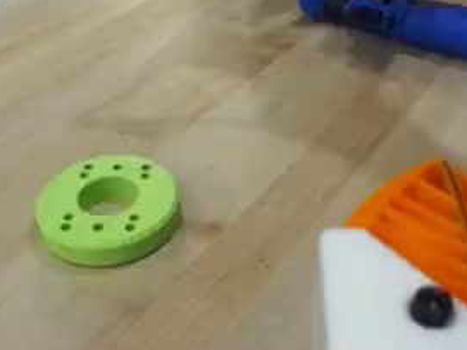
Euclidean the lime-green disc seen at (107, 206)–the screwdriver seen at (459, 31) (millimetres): 349
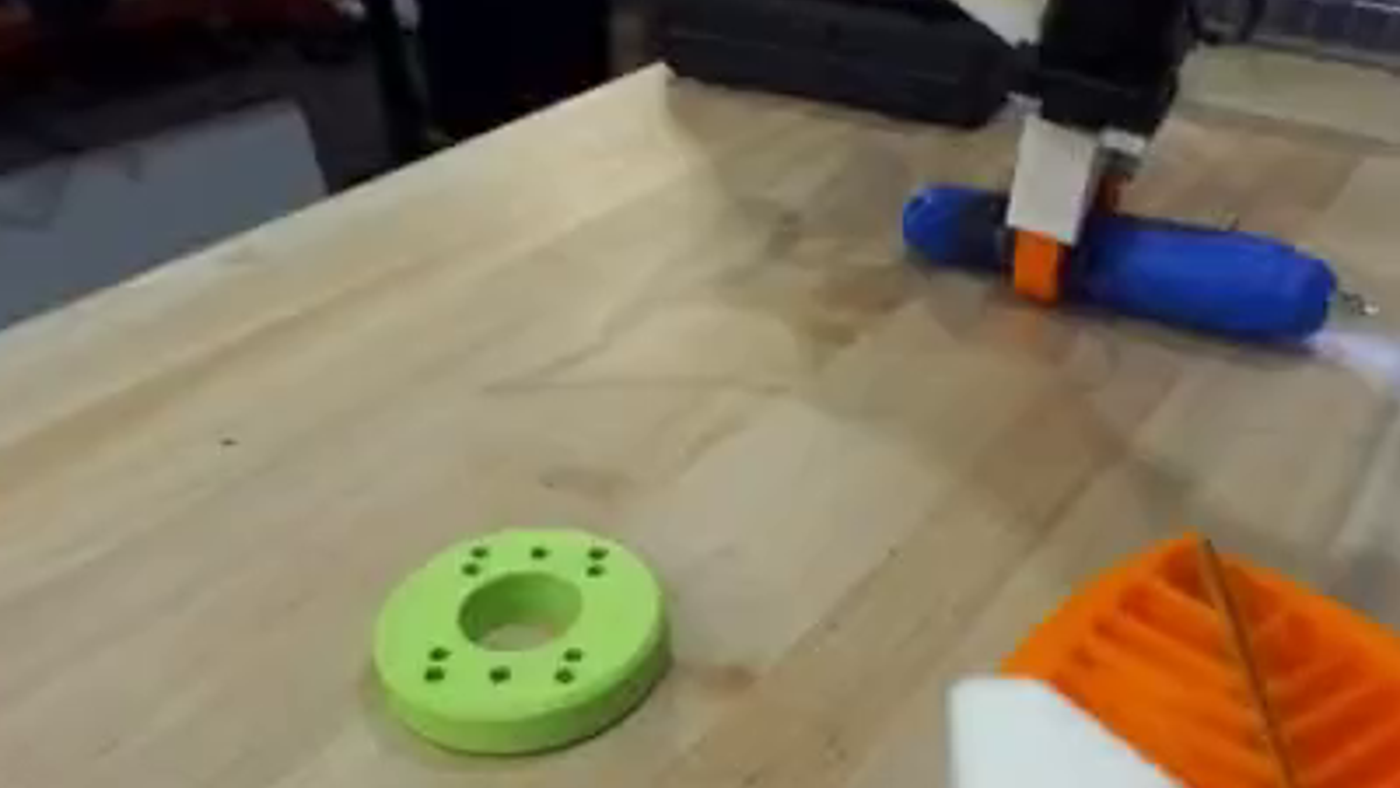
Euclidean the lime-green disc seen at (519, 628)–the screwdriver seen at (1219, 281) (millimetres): 345
